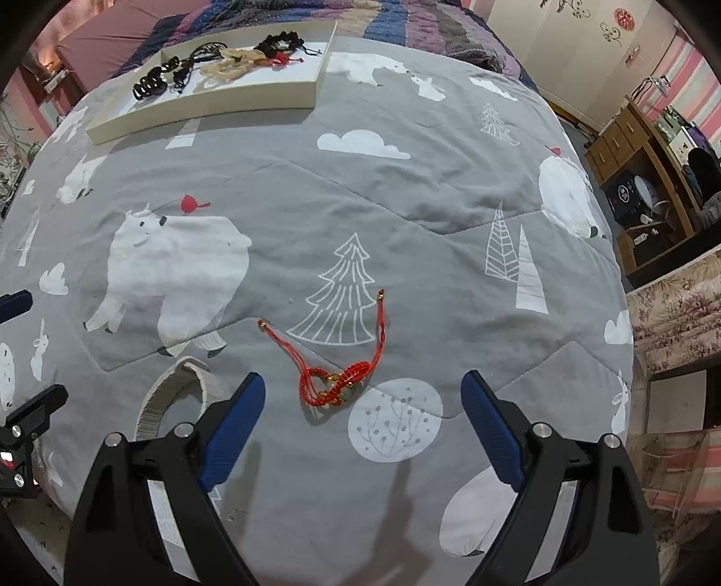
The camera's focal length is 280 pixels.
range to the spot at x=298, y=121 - 227 mm
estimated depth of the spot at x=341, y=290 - 180 mm
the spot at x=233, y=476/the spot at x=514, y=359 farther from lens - The spot at x=514, y=359
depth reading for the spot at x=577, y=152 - 1507 mm
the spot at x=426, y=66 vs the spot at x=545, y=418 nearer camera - The spot at x=545, y=418
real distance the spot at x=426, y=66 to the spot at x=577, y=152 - 2221 mm
